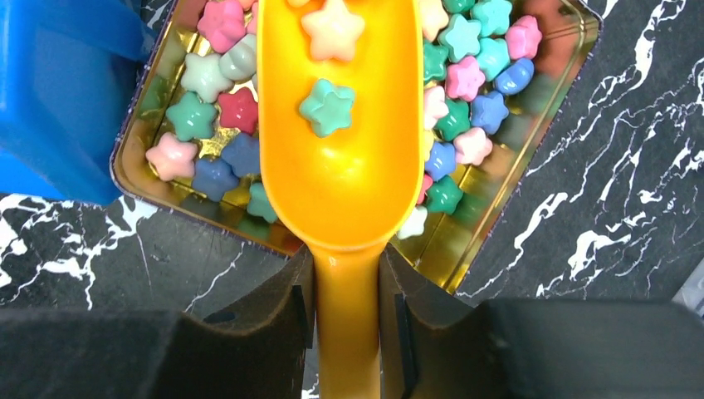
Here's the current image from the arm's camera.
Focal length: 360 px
What's the z-distance of the bin at x=57, y=91 from the camera? (in m) Number only. Answer: 0.097
Is the tin at x=490, y=224 set back farther from the camera than the scoop at x=349, y=183? (Y/N) Answer: Y
Camera-to-surface at x=96, y=228 range? (in m) Number only. Answer: 0.192
Going by depth from the camera, is the surface at x=399, y=95 the nearer one relative to the surface at x=642, y=110? (Y/N) Answer: Y
Say how far the bin at x=57, y=91 is from the tin at x=490, y=224. (in m) Number only. Answer: 0.182
In this image, which is closer: the surface at x=540, y=91 or the surface at x=647, y=250? Answer: surface at x=540, y=91
I need the actual distance from the scoop at x=349, y=183 to the surface at x=399, y=95, not the on-screen one. (in m) Number only. Answer: 0.039
Is the surface at x=385, y=89 more distant from the camera than 0.3 m? (Y/N) Answer: N
